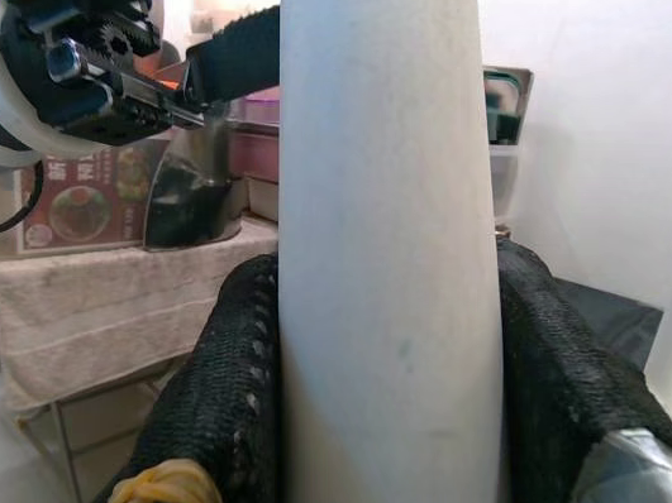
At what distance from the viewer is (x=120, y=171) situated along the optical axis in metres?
0.83

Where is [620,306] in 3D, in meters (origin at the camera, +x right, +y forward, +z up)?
(0.459, 0.812, -0.089)

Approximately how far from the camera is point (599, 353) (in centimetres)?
6.0

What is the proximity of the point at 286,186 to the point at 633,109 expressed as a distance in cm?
95.0

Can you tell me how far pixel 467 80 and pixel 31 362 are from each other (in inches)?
34.70

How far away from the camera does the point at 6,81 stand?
17.1cm

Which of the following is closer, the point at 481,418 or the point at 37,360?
the point at 481,418

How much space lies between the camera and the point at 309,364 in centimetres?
6.8

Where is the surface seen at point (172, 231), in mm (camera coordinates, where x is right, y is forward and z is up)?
(-290, 908, 34)

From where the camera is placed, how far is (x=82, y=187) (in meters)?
0.81

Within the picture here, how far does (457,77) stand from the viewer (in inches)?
2.72

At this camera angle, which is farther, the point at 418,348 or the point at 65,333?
the point at 65,333

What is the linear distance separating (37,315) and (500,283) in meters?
0.85

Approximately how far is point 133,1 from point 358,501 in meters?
0.17

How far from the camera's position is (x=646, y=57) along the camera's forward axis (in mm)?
833

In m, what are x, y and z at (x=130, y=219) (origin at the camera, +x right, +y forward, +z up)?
(-0.349, 0.869, 0.054)

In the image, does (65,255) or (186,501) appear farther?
(65,255)

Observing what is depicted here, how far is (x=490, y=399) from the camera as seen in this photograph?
2.64 inches

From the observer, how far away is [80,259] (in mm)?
814
